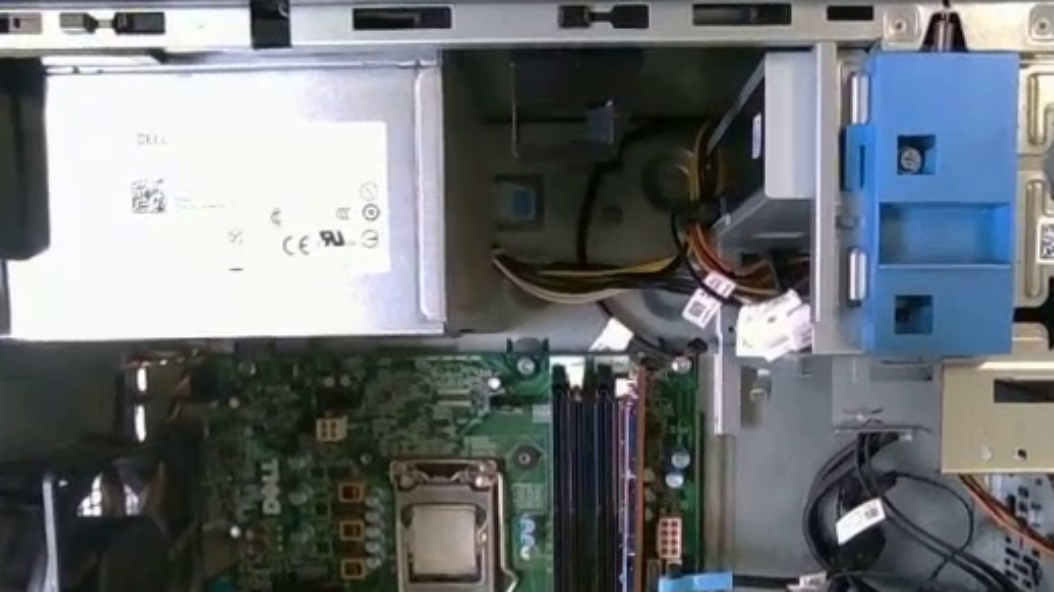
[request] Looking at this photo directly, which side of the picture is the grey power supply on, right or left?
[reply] left
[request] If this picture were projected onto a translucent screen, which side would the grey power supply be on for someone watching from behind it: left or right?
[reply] right
